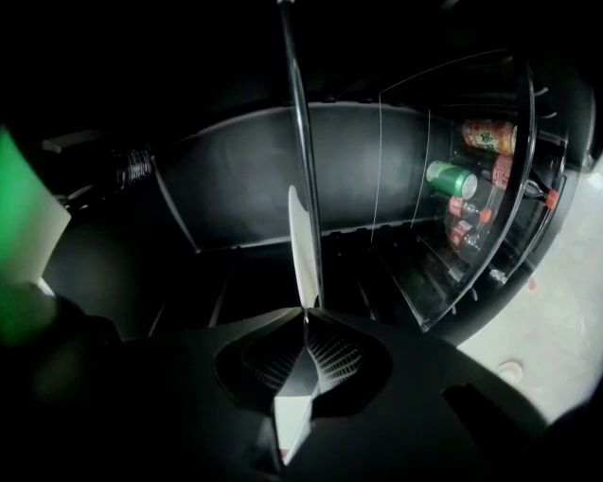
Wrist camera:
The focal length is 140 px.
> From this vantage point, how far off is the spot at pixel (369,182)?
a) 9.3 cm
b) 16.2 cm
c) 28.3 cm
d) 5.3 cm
c
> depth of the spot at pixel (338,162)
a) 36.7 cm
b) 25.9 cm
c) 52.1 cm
b
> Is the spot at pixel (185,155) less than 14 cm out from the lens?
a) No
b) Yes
a
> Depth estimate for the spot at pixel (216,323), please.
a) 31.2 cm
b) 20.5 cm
b
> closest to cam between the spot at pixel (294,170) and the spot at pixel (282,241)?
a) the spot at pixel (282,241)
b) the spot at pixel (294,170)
b
